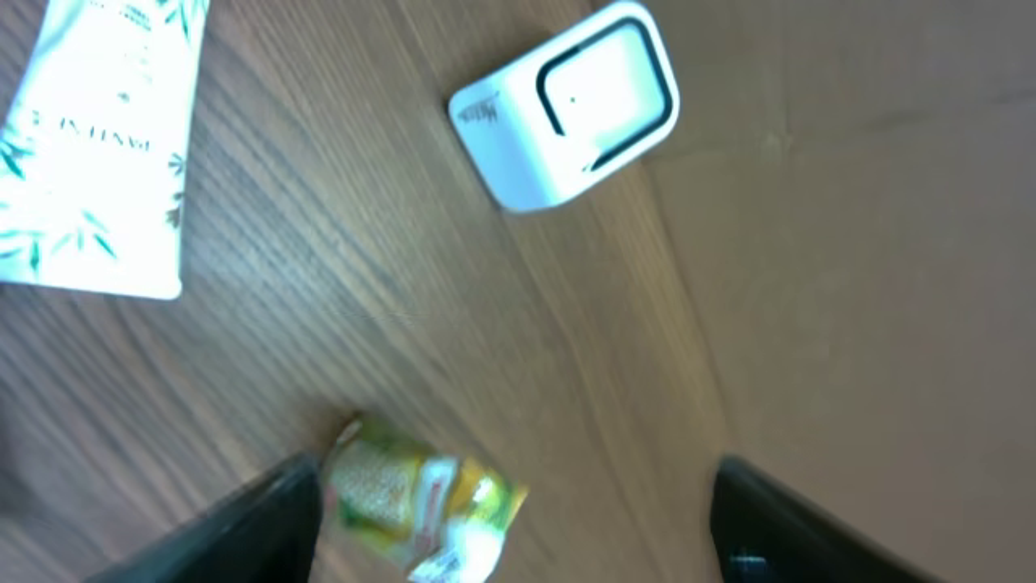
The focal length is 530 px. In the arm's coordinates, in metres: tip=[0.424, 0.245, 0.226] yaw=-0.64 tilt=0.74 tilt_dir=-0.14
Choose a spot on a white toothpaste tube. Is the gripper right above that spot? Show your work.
White toothpaste tube: pixel (94, 135)
Spot straight below the gripper: (240, 321)
Offset right in the image ≈ -0.056 m
Offset up in the image ≈ 0.085 m
Image right, in the arm's axes = (cos(yaw), sin(yaw)) = (cos(-0.64), sin(-0.64)) = (0.802, -0.597)
Image up, in the arm's axes = (-sin(yaw), cos(yaw)) = (0.597, 0.802)
Move = offset right × image right + offset up × image up = -0.056 × (0.802, -0.597) + 0.085 × (0.597, 0.802) = (0.006, 0.102) m
Target = tip + move = (0.424, 0.245) + (0.006, 0.102) = (0.430, 0.347) m
Length of the move = √(0.006² + 0.102²) = 0.102 m
Lined up (within 0.02 m)? 0.102 ≥ 0.02, so no
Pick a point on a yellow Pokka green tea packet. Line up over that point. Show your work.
Yellow Pokka green tea packet: pixel (426, 504)
Spot straight below the gripper: (240, 321)
Offset right in the image ≈ 0.043 m
Offset up in the image ≈ -0.065 m
Image right, in the arm's axes = (cos(yaw), sin(yaw)) = (cos(-0.64), sin(-0.64)) = (0.802, -0.597)
Image up, in the arm's axes = (-sin(yaw), cos(yaw)) = (0.597, 0.802)
Move = offset right × image right + offset up × image up = 0.043 × (0.802, -0.597) + (-0.065) × (0.597, 0.802) = (-0.004, -0.078) m
Target = tip + move = (0.424, 0.245) + (-0.004, -0.078) = (0.420, 0.167) m
Length of the move = √((-0.004)² + (-0.078)²) = 0.078 m
Lined up before moving (within 0.02 m)? 0.078 ≥ 0.02, so no
